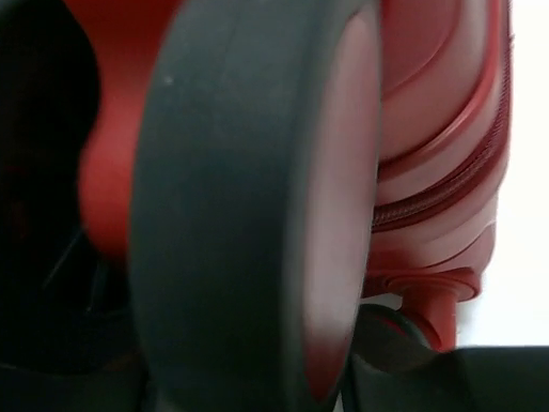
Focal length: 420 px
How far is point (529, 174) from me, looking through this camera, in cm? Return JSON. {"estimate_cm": 23.0}
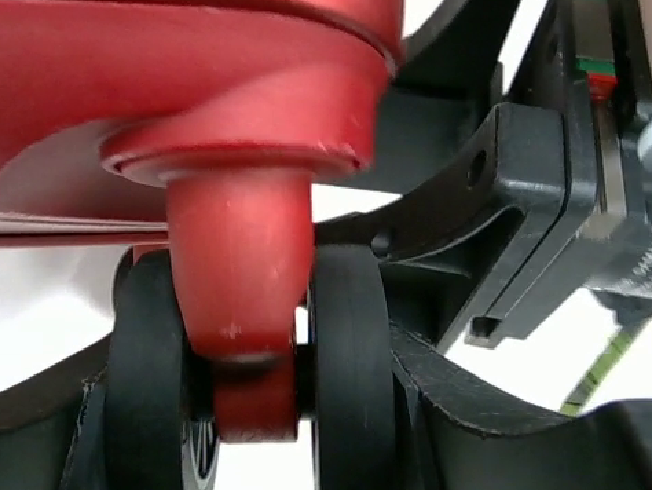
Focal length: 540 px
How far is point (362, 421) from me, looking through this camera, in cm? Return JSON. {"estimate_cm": 9.1}
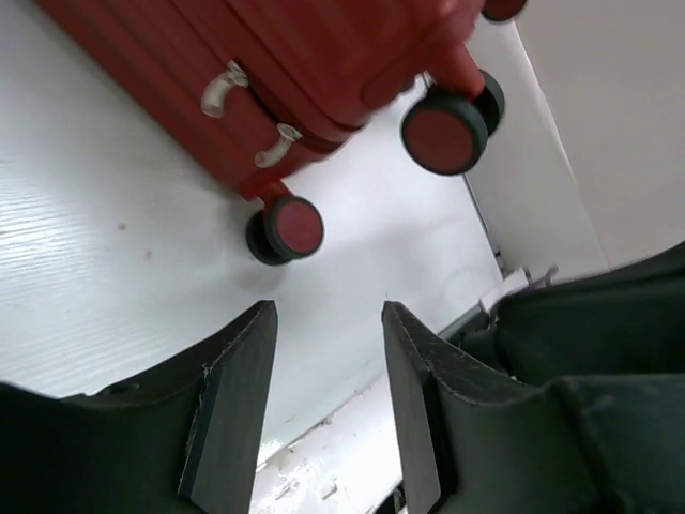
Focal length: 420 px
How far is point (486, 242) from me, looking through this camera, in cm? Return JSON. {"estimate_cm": 67.0}
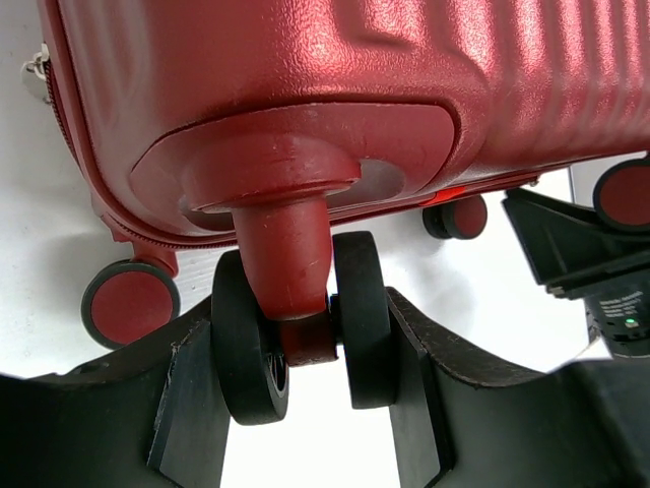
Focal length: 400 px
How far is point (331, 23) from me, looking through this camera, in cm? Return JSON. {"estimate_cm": 7.1}
